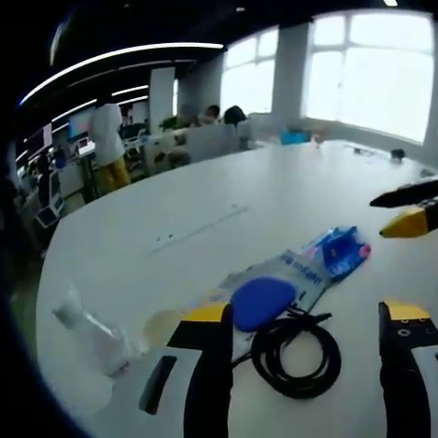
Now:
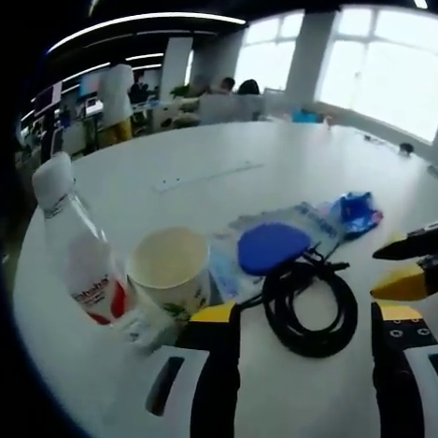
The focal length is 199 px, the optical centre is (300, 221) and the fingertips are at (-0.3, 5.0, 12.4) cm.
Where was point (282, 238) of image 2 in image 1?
[269, 293]
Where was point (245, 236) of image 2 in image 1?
[235, 295]
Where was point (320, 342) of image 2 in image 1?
[306, 387]
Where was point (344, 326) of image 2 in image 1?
[327, 372]
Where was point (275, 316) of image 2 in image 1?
[265, 366]
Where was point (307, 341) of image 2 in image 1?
[294, 386]
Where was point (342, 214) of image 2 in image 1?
[325, 259]
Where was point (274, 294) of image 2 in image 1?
[263, 349]
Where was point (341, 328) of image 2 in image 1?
[324, 374]
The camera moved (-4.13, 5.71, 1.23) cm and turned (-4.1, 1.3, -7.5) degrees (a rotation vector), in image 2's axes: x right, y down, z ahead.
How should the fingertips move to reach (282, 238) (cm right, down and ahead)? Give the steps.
In image 1: (269, 293)
Lens distortion: too large to triangulate
Depth by eye ~ 28.0 cm
Right of the camera = (x - centre x) * depth / focal length = (282 - 300) * 28.0 / 199 = -2.5 cm
Down from the camera = (y - centre y) * depth / focal length = (238 - 221) * 28.0 / 199 = 2.4 cm
Offset = (right, down, depth) - fingertips = (-2.5, 2.4, 28.0) - (-0.3, 5.0, 12.4) = (-2.2, -2.6, 15.6) cm
Between the fingers? no
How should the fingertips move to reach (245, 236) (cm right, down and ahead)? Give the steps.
In image 1: (235, 295)
Lens distortion: too large to triangulate
Depth by eye ~ 26.3 cm
Right of the camera ~ -7.6 cm
Down from the camera ~ 2.0 cm
Offset = (right, down, depth) - fingertips = (-7.6, 2.0, 26.3) - (-0.3, 5.0, 12.4) = (-7.3, -3.0, 13.9) cm
Between the fingers? no
